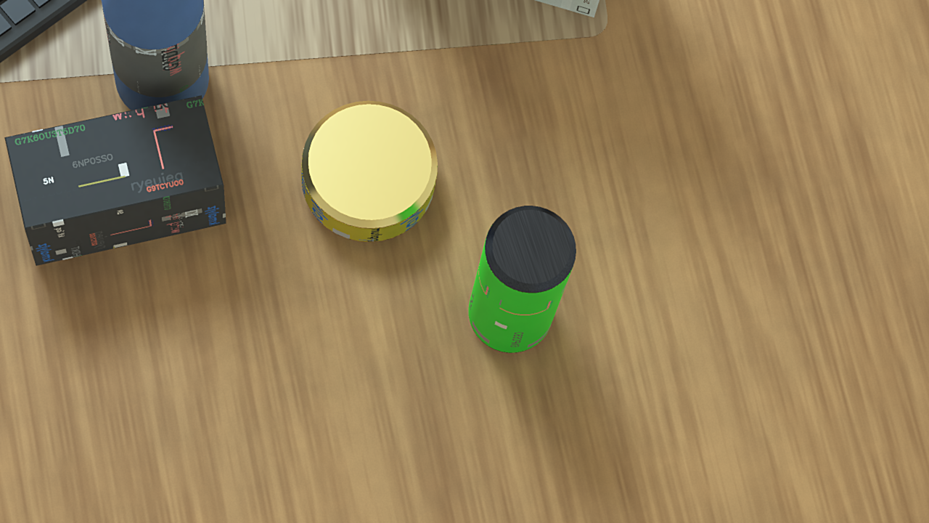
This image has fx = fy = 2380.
| Distance (the box located at 117,180, the can located at 521,278) | 0.26 meters |
| point 173,207 distance from lens | 1.45 meters |
| the box located at 117,180 distance from viewpoint | 1.43 meters |
| depth to point 168,137 | 1.44 meters |
